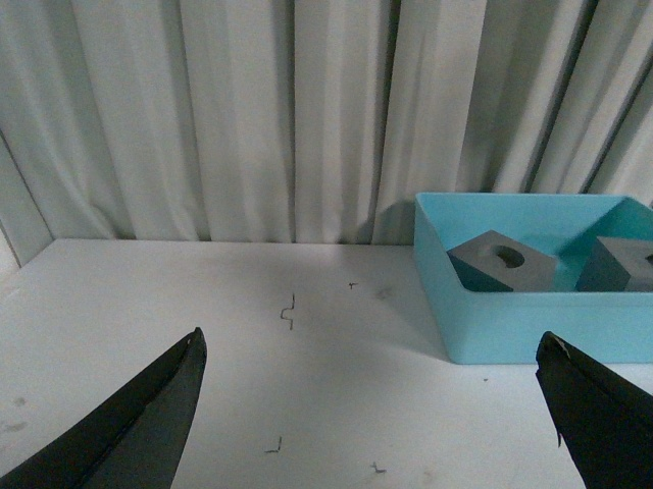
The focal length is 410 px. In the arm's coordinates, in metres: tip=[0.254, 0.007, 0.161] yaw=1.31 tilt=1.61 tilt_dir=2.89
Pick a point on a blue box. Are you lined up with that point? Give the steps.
Blue box: at (486, 326)
Going straight down, the gripper lands: below the image
Offset right in the image ≈ 0.155 m
Offset up in the image ≈ 0.239 m
Image right, in the arm's axes = (cos(yaw), sin(yaw)) = (cos(1.31), sin(1.31)) = (0.258, 0.966)
Image up, in the arm's axes = (-sin(yaw), cos(yaw)) = (-0.966, 0.258)
Move = offset right * image right + offset up * image up = 0.155 * (0.258, 0.966) + 0.239 * (-0.966, 0.258) = (-0.191, 0.211) m
Target = tip + move = (0.254, 0.007) + (-0.191, 0.211) = (0.063, 0.218) m
Distance to move = sqrt((-0.191)^2 + 0.211^2) = 0.285 m
Lined up (within 0.02 m)? 0.285 >= 0.02, so no
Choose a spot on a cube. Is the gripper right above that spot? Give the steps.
Cube: at (491, 262)
Going straight down, the gripper lands: below the image
Offset right in the image ≈ 0.182 m
Offset up in the image ≈ 0.317 m
Image right, in the arm's axes = (cos(yaw), sin(yaw)) = (cos(1.31), sin(1.31)) = (0.258, 0.966)
Image up, in the arm's axes = (-sin(yaw), cos(yaw)) = (-0.966, 0.258)
Move = offset right * image right + offset up * image up = 0.182 * (0.258, 0.966) + 0.317 * (-0.966, 0.258) = (-0.259, 0.258) m
Target = tip + move = (0.254, 0.007) + (-0.259, 0.258) = (-0.005, 0.265) m
Distance to move = sqrt((-0.259)^2 + 0.258^2) = 0.366 m
Lined up (within 0.02 m)? 0.366 >= 0.02, so no
